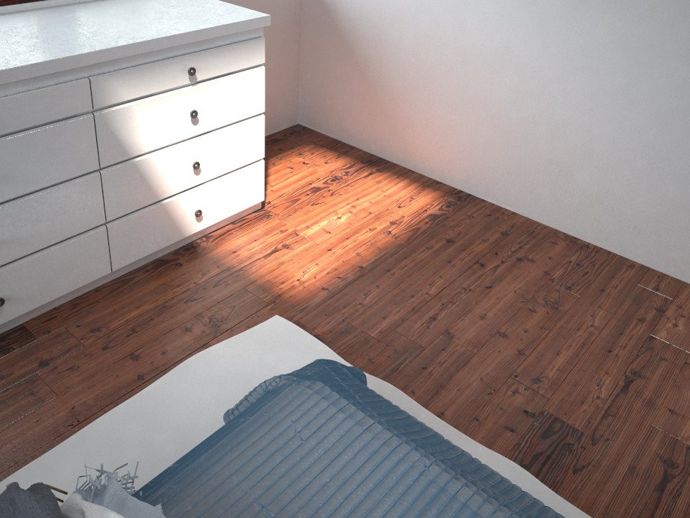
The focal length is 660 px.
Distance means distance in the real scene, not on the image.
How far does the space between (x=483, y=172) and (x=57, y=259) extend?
6.12ft

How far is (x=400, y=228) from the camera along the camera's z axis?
2.87 meters

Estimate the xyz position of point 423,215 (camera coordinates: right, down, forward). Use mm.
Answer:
(356, -198, 2978)

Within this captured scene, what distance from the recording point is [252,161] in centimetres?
273

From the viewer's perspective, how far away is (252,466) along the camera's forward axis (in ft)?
4.89

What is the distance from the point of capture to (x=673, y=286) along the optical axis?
104 inches

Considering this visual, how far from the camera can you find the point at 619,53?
7.94 feet

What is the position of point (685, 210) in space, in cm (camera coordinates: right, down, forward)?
(132, -19, 253)

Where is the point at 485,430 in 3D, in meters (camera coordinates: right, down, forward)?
(0.40, 0.48, 2.00)

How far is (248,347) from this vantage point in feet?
7.24

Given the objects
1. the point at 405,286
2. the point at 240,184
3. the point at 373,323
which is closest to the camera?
the point at 373,323

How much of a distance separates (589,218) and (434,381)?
115cm

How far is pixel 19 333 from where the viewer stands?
7.28 feet

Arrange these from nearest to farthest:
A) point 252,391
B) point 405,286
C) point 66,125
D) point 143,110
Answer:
point 252,391 < point 66,125 < point 143,110 < point 405,286

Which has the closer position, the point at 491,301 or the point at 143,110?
the point at 143,110

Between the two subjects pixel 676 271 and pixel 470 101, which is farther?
pixel 470 101

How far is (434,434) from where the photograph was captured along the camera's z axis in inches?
66.7

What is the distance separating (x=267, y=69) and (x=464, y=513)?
2547 mm

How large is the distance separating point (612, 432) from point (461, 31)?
5.64ft

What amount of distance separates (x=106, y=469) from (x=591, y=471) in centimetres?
129

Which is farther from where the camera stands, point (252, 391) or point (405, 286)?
point (405, 286)

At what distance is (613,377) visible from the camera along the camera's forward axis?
7.23 ft

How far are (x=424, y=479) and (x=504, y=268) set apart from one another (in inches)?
52.9
